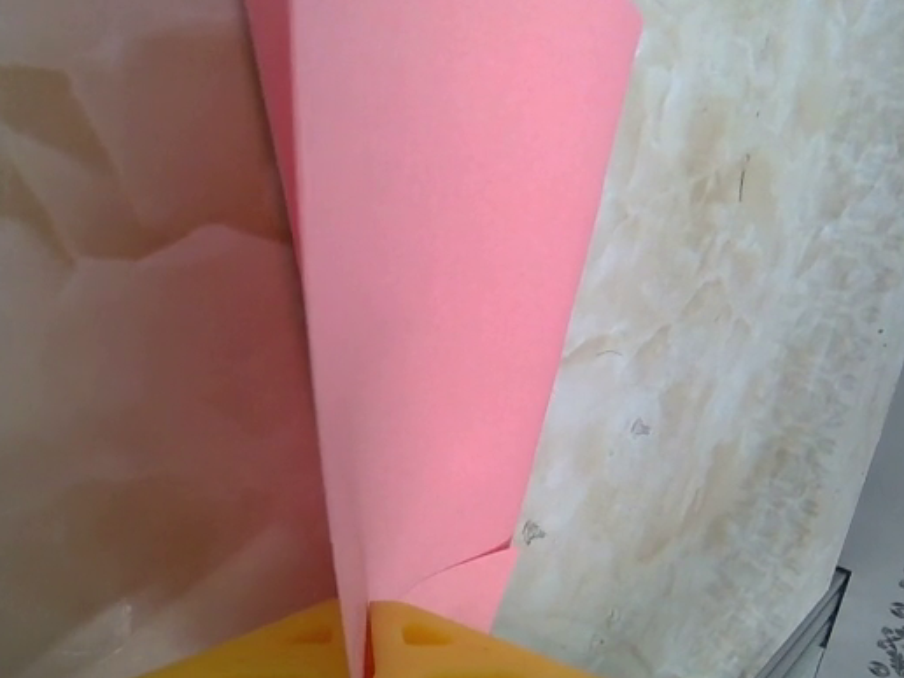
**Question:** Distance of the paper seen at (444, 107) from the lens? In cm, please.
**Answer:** roughly 10.9 cm

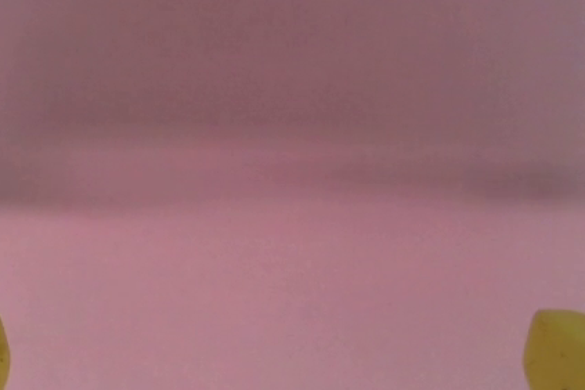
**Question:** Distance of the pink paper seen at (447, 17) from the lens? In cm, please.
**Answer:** roughly 11.3 cm

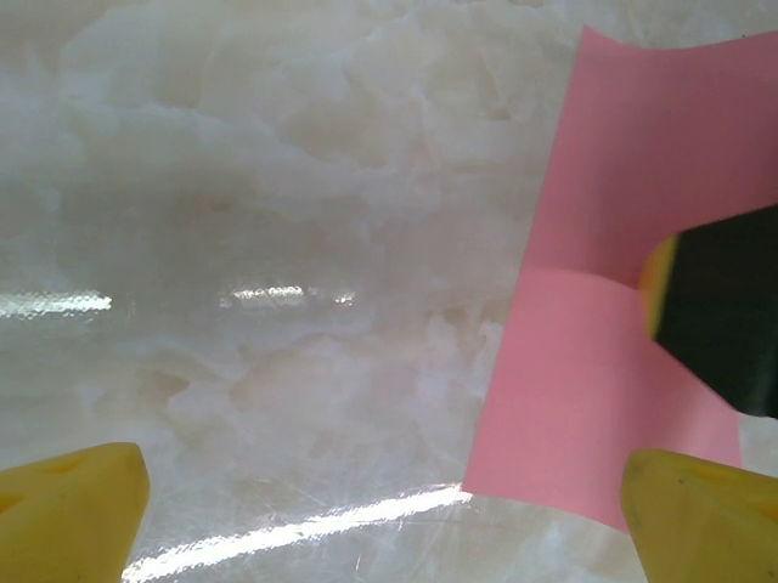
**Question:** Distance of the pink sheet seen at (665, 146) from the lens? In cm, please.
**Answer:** roughly 20.8 cm

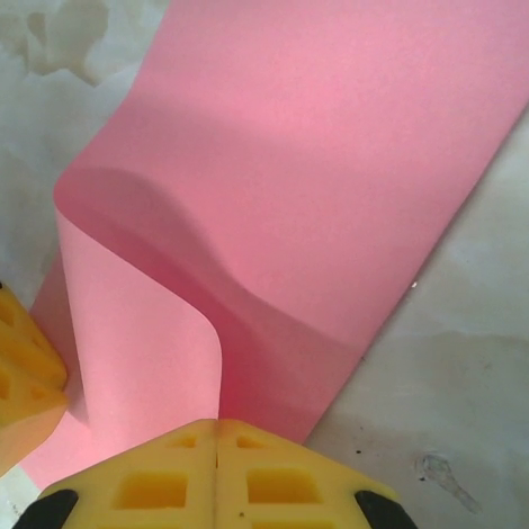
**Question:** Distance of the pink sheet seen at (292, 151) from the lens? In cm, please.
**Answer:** roughly 10.4 cm

